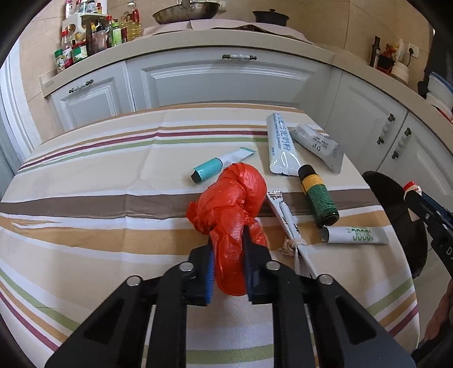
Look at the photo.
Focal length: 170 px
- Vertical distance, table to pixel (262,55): 9.6cm
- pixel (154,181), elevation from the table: 0.0cm
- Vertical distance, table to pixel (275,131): 2.2cm
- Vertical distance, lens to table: 13.0cm
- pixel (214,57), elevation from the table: 7.8cm
